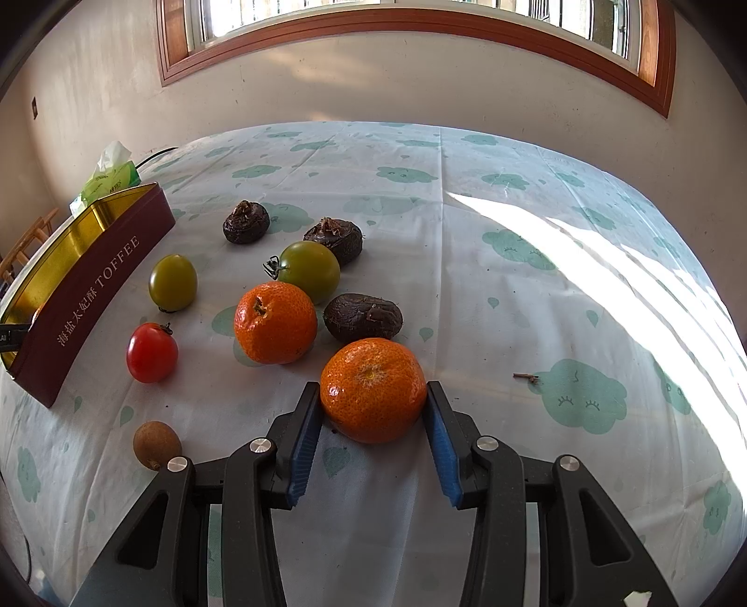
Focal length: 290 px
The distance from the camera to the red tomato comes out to 11.7 cm.
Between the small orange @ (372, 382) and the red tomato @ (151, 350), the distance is 11.6 cm.
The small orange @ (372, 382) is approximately 3.9 cm in width.
